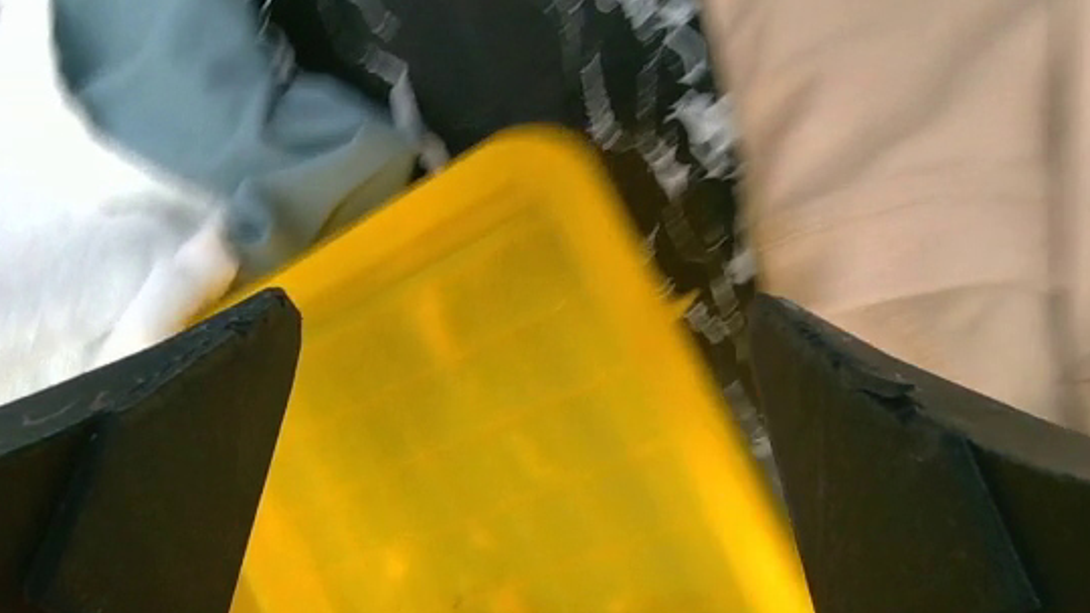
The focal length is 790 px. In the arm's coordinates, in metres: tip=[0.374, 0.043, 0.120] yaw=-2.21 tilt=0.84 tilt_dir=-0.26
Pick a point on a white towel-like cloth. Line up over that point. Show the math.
White towel-like cloth: pixel (41, 253)
Where the gripper would land: (600, 269)
Gap right in the image ≈ -0.194 m
Gap up in the image ≈ -0.010 m (as if seen from straight overhead; perspective puts the point's pixel above the landing spot)
Image right, in the arm's axes = (cos(yaw), sin(yaw)) = (cos(-2.21), sin(-2.21)) = (-0.597, -0.803)
Image up, in the arm's axes = (-sin(yaw), cos(yaw)) = (0.803, -0.597)
Move = gap right · image right + gap up · image up = -0.194 · (-0.597, -0.803) + (-0.010) · (0.803, -0.597) = (0.108, 0.162) m
Target = tip + move = (0.374, 0.043) + (0.108, 0.162) = (0.482, 0.205) m
Distance to move = √(0.108² + 0.162²) = 0.195 m
Lined up already (within 0.02 m)? 0.195 ≥ 0.02, so no
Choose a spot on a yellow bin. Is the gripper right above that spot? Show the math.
Yellow bin: pixel (514, 474)
Where the gripper would land: (600, 269)
Gap right in the image ≈ -0.049 m
Gap up in the image ≈ -0.087 m
Image right, in the arm's axes = (cos(yaw), sin(yaw)) = (cos(-2.21), sin(-2.21)) = (-0.597, -0.803)
Image up, in the arm's axes = (-sin(yaw), cos(yaw)) = (0.803, -0.597)
Move = gap right · image right + gap up · image up = -0.049 · (-0.597, -0.803) + (-0.087) · (0.803, -0.597) = (-0.041, 0.091) m
Target = tip + move = (0.374, 0.043) + (-0.041, 0.091) = (0.333, 0.134) m
Distance to move = √((-0.041)² + 0.091²) = 0.100 m
Lined up (within 0.02 m)? 0.100 ≥ 0.02, so no
